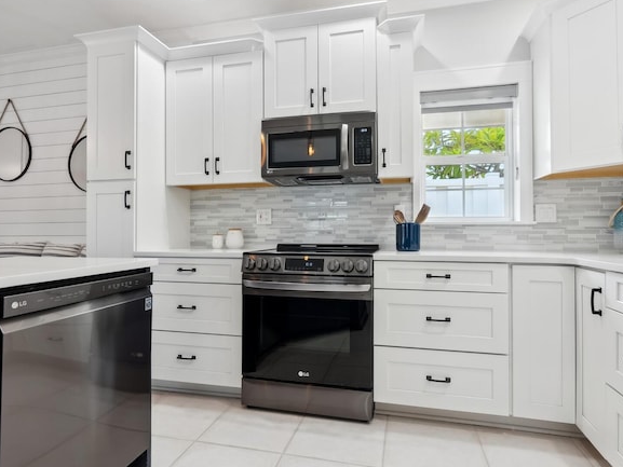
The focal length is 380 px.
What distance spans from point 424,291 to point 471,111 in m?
1.45

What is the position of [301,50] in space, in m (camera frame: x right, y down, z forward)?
(-0.07, -1.24, 2.53)

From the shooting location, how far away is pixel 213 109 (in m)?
2.76

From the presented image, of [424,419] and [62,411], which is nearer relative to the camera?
[62,411]

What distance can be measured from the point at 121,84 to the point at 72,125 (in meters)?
1.21

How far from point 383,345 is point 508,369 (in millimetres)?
648

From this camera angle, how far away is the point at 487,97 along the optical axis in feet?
8.58

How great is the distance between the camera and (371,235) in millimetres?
2754

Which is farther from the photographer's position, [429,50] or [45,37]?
[45,37]

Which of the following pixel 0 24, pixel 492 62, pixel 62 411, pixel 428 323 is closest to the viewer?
pixel 62 411

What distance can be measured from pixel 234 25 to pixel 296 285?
7.20 ft

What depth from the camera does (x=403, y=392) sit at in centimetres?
212

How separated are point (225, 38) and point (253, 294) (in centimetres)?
214

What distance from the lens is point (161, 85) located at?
111 inches

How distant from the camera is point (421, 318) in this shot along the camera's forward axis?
6.90 feet

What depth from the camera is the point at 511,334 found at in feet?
6.56

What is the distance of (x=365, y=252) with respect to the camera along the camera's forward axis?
229 cm

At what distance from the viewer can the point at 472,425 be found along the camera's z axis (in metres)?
2.11

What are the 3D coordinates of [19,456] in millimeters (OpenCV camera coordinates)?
(-847, 649, 1125)

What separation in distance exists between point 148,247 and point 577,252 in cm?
286

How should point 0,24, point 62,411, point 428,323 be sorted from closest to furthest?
point 62,411, point 428,323, point 0,24

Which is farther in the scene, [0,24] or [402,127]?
[0,24]

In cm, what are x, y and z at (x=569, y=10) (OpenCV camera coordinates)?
(143, -124, 206)
